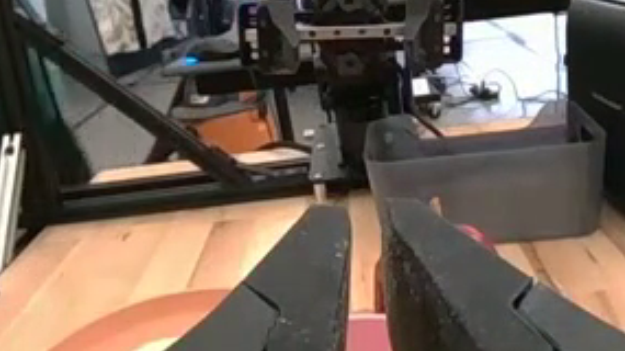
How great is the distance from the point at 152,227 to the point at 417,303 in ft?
2.23

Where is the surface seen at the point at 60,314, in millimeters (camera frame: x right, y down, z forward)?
(-205, 111, 589)

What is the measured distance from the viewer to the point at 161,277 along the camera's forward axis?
2.064 feet

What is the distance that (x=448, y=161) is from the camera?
22.34 inches

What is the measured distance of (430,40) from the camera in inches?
21.80

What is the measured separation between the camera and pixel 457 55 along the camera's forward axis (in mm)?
577

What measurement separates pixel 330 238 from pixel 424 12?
1.577 feet

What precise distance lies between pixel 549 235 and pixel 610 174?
0.09 m

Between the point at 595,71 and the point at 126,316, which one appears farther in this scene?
the point at 595,71

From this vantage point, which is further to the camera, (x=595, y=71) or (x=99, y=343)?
(x=595, y=71)

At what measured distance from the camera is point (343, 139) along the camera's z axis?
0.76 metres

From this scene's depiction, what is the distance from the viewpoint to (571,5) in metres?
0.65

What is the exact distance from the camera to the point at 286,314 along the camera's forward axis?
70 mm

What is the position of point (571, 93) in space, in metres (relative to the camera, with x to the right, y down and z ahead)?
(0.244, -0.079, 0.671)

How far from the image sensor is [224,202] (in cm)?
77.9

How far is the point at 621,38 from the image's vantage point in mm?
549

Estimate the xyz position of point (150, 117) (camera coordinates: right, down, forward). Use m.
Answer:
(-0.170, -0.062, 0.740)

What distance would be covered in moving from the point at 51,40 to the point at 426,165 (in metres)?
0.41

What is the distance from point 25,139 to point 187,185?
180 millimetres

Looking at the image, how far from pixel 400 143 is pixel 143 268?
0.27 meters
